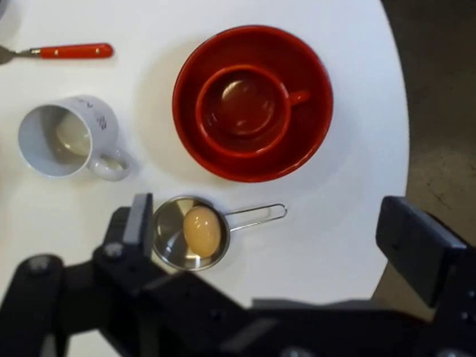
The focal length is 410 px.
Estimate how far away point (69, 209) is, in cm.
54.4
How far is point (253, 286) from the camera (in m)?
0.532
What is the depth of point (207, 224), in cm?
47.8
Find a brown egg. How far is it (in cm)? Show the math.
Position in the image: (201, 225)
Opposite edges: (202, 206), (202, 256)
Span in the image = 256 - 206 = 50 px
Actual span ≈ 5.8 cm
Depth = focal length × actual span / span in the image = 410 × 5.8 / 50 = 47.6 cm
